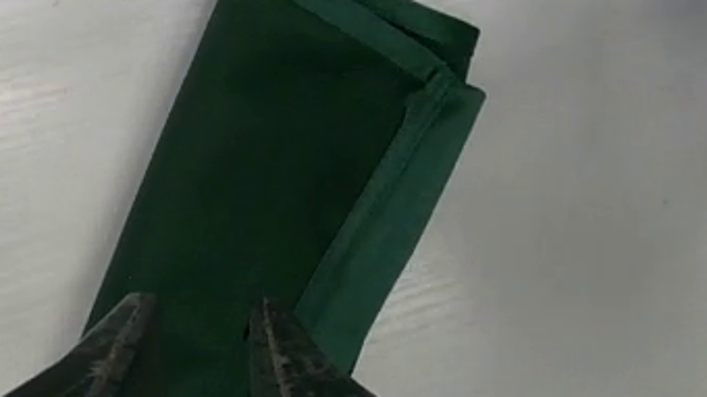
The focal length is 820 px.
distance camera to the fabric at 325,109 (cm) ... 23.9
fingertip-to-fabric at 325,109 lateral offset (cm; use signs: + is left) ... -3.2
